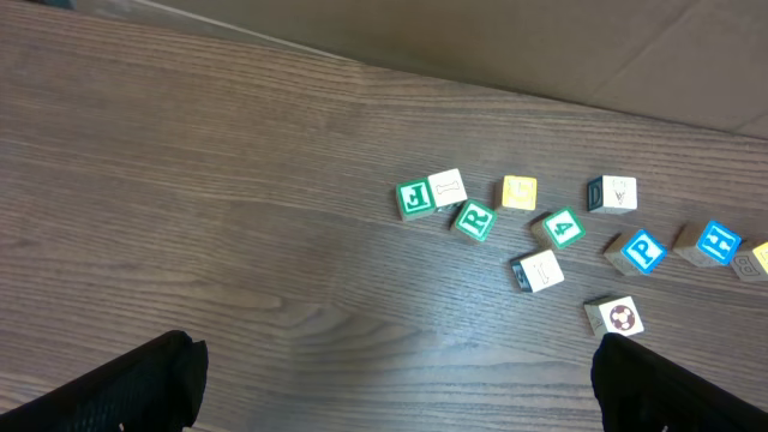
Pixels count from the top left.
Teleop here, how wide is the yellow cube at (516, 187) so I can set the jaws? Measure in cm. 3.5 cm.
